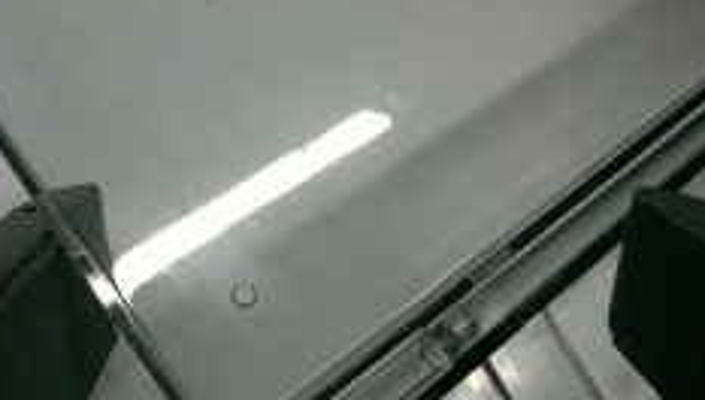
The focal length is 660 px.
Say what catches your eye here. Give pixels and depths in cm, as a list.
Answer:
- lid (355,119): 13.7 cm

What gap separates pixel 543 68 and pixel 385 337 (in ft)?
0.265

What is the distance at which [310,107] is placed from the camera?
13.4 centimetres

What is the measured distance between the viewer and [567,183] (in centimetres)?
15.6

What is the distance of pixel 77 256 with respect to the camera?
0.084m

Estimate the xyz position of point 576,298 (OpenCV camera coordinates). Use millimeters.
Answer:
(49, 22, 148)

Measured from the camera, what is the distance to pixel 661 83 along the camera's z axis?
0.183 m

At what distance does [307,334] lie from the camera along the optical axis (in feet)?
0.390

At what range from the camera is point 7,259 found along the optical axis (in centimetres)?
7.4

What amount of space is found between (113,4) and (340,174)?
53mm

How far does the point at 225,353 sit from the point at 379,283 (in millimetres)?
34

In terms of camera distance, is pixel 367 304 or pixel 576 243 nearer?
pixel 576 243

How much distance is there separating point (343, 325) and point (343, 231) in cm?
1.8

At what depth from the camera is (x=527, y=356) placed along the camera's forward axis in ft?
0.452

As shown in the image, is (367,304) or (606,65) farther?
(606,65)

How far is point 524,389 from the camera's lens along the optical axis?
0.135 metres

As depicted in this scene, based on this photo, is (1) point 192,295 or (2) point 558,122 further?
(2) point 558,122

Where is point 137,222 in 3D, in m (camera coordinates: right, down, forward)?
(-0.038, 0.004, 0.113)
